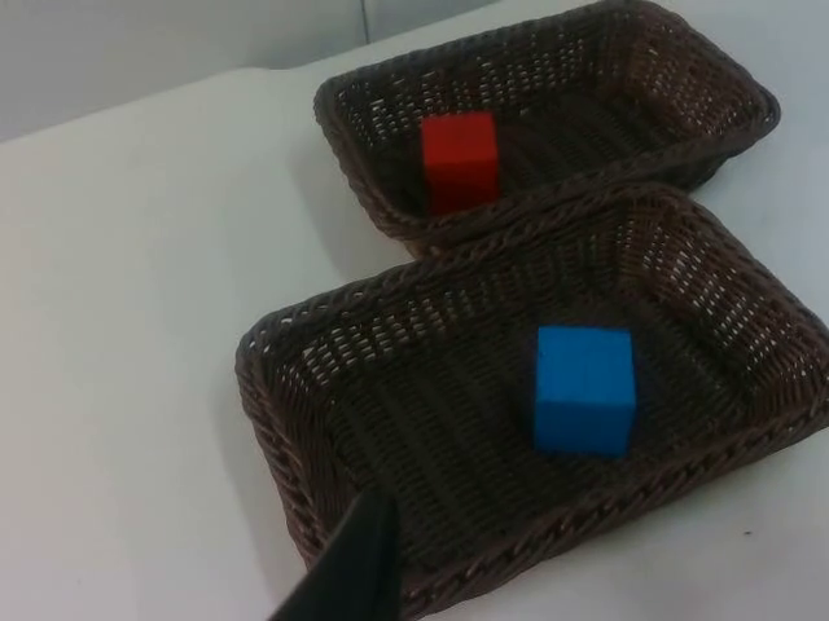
Input: Picture a shutter sliding up over the image from the bottom. Which gets covered first: the blue cube at <586, 384> or the red cube at <459, 141>? Answer in JSON.
Output: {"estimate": "the blue cube"}
Input: The arm must reach the red cube at <459, 141>, starting from the blue cube at <586, 384>; which direction across the image is that, right or left? Answer in JSON.
Output: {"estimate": "left"}
Input: Which of the red cube at <459, 141> or the blue cube at <586, 384> has the larger y coordinate if y increases downward in the image? Answer in JSON.
Output: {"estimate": "the blue cube"}
Input: To shift the view from the blue cube at <586, 384> toward the red cube at <459, 141>, should the camera pan right or left? Answer in JSON.
Output: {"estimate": "left"}
